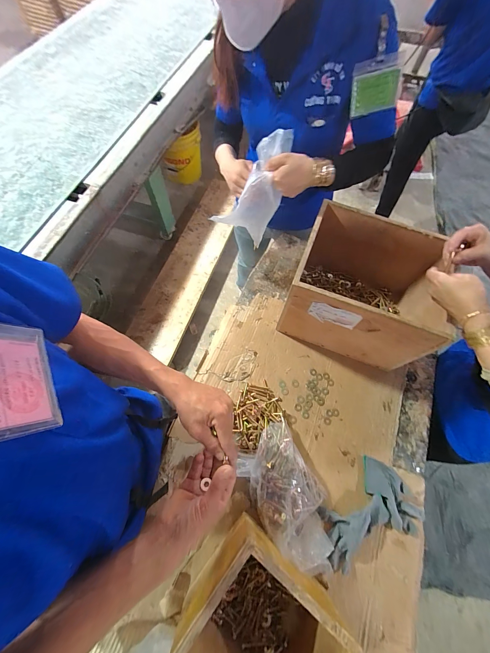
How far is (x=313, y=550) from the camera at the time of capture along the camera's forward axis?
49.1 centimetres

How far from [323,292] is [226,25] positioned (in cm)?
48.2

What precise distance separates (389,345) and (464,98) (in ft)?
4.140

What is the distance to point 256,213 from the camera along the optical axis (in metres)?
0.636

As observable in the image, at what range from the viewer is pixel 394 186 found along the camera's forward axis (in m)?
1.545

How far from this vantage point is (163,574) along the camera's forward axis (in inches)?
12.94

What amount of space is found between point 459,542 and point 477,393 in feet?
3.105

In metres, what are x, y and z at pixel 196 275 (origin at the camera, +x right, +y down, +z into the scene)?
(-0.282, -0.297, 1.535)

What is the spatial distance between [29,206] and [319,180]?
1.054 meters

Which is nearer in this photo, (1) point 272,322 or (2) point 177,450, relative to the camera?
(2) point 177,450

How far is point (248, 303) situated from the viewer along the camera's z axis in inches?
30.24

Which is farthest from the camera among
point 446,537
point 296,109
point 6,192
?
point 446,537

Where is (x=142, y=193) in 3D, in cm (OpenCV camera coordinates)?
(-64.5, -83.5, 164.3)

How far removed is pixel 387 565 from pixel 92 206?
1415 mm

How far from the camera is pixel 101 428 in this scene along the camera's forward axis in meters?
0.339

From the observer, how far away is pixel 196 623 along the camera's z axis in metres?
0.371

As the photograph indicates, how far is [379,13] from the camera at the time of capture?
0.455m

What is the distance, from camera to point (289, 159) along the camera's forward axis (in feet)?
1.735

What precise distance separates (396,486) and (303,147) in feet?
2.569

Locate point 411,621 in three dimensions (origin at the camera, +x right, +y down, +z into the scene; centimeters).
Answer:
(31.8, 56.4, 50.1)

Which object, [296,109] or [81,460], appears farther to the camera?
[296,109]

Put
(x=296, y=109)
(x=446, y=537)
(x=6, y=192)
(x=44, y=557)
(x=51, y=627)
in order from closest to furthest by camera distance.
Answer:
(x=44, y=557)
(x=51, y=627)
(x=296, y=109)
(x=6, y=192)
(x=446, y=537)

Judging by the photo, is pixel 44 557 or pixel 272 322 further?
pixel 272 322
